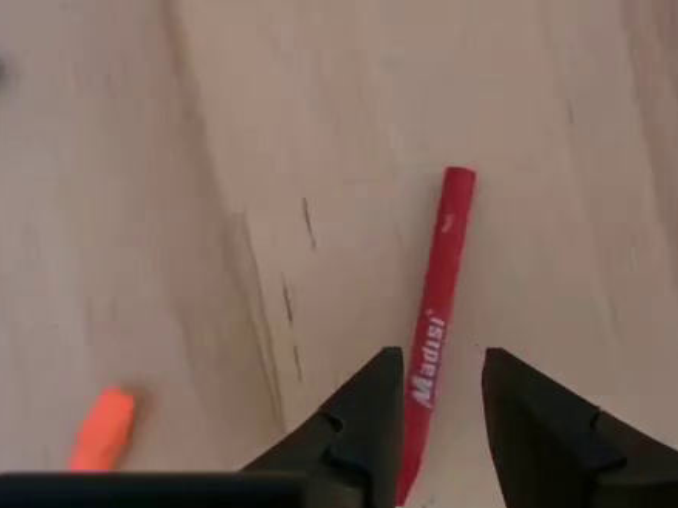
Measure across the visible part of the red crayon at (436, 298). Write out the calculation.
Real size ≈ 8.8 cm
Edge pixels: (398, 505), (461, 168)
Size in the image = √((461 − 398)² + (505 − 168)²) = 343 px
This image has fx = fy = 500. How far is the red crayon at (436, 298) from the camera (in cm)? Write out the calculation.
Depth = focal length × real size / size in the image = 500 × 8.8 / 343 = 12.8 cm
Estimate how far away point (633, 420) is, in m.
0.131
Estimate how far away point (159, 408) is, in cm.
13.3
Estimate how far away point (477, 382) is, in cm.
13.1
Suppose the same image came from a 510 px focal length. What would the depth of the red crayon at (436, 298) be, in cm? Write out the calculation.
Depth = focal length × real size / size in the image = 510 × 8.8 / 343 = 13.1 cm
